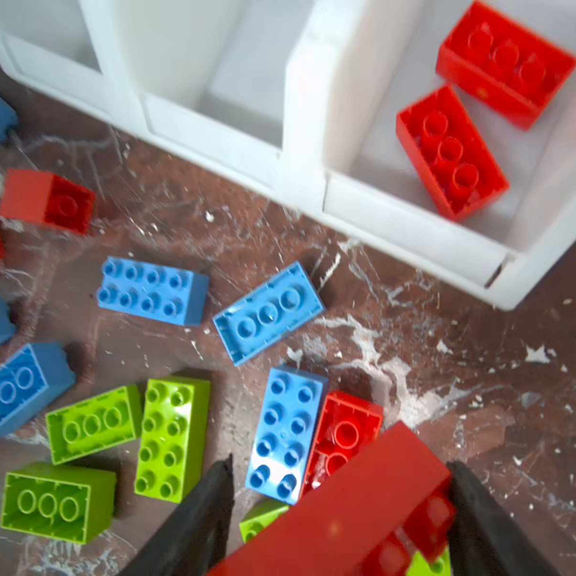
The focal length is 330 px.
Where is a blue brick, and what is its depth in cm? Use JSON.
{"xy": [282, 305], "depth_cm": 19.6}
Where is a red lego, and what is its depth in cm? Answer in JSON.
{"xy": [496, 58], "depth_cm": 17.3}
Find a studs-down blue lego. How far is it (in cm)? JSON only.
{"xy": [35, 377], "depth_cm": 21.3}
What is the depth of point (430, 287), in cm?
19.3
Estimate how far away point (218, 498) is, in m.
0.077
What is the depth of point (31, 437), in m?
0.234
